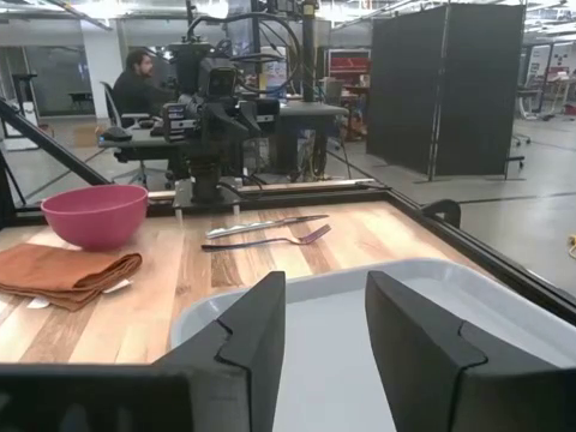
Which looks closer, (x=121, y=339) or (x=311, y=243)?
(x=121, y=339)

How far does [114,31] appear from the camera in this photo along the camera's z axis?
426.9 centimetres

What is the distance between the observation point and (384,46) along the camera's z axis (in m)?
4.529

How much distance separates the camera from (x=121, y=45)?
4.359 meters

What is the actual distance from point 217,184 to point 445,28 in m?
3.837

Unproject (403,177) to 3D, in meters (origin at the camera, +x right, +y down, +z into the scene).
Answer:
(1.299, -0.436, 4.392)

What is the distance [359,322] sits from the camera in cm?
41.1

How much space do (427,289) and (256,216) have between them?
35.7cm

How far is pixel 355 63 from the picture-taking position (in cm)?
488.2

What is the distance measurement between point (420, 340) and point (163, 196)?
2.599 feet

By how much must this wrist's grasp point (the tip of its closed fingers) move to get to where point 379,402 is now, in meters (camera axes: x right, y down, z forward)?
(0.062, 0.129, 0.200)

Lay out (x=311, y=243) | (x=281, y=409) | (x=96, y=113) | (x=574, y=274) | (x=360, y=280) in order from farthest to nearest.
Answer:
(x=96, y=113)
(x=574, y=274)
(x=311, y=243)
(x=360, y=280)
(x=281, y=409)

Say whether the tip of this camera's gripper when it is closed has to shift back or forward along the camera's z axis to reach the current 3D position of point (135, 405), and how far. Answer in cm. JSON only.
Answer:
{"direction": "back", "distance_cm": 7.2}

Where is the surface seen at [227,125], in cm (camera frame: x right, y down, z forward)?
(-8.4, -12.5, 54.4)

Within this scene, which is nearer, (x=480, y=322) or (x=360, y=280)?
(x=480, y=322)

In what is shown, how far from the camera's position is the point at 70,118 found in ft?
14.750

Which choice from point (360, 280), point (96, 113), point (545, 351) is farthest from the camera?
point (96, 113)

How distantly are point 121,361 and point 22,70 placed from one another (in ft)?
16.919

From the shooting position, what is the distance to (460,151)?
4.194 m

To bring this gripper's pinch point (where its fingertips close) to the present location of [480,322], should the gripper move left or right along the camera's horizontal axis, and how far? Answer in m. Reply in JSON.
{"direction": "right", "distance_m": 0.192}

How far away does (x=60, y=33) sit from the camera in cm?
422.2

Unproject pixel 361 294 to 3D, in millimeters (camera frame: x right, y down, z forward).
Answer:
(87, 93, 463)

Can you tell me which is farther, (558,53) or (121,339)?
(558,53)

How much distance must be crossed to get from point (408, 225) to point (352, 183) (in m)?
0.236

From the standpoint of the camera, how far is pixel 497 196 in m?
3.712

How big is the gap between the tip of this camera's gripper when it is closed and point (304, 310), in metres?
0.335

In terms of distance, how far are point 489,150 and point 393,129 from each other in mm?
1079
